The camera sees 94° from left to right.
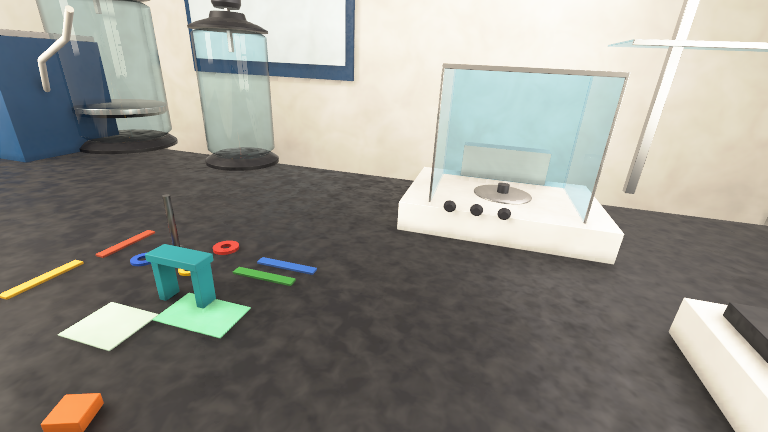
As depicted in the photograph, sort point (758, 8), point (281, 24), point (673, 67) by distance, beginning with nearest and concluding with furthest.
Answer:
1. point (673, 67)
2. point (758, 8)
3. point (281, 24)

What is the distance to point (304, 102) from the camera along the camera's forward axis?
3647 millimetres

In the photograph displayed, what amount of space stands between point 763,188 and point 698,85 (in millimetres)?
1007

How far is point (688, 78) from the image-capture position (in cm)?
272.5

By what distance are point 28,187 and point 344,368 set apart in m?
1.724

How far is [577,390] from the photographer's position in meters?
0.683

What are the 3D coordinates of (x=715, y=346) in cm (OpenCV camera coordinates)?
(64.5, 25.4, 69.4)

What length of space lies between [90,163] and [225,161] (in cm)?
71.4

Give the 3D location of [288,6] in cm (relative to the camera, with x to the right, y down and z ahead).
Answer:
(-88.0, -193.0, 328.4)

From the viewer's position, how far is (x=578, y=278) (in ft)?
3.475

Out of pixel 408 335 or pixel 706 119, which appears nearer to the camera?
pixel 408 335

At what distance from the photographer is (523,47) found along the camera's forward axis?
9.669 feet

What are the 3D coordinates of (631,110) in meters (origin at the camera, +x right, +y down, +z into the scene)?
(2.014, -0.858, 2.900)

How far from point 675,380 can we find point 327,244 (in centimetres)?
93.4

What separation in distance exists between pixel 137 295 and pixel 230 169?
1122mm

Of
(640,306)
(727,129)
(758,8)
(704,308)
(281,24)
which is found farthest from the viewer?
(281,24)

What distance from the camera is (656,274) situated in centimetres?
110.2

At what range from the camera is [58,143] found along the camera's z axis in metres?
1.992

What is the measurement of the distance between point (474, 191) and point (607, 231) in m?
0.471

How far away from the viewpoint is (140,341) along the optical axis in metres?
0.747

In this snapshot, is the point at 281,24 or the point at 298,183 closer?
the point at 298,183

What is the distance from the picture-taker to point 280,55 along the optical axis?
347.3cm
